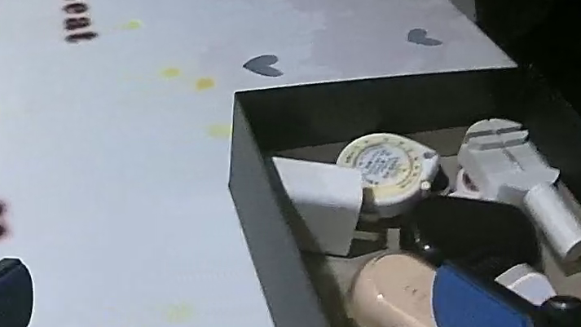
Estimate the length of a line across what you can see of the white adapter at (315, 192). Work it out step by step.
Physical size: about 3.6 cm
Edge pixels: (309, 234), (320, 163)
Size in pixels = sqrt((320 - 309)^2 + (234 - 163)^2) = 72 px
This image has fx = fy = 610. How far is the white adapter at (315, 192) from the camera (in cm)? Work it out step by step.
Distance = focal length * physical size / size in pixels = 610 * 3.6 / 72 = 30.5 cm
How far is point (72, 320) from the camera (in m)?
0.276
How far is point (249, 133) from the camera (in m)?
0.287
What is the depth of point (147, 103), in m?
0.411
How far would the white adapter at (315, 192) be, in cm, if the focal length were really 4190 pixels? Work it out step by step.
Distance = focal length * physical size / size in pixels = 4190 * 3.6 / 72 = 209.5 cm
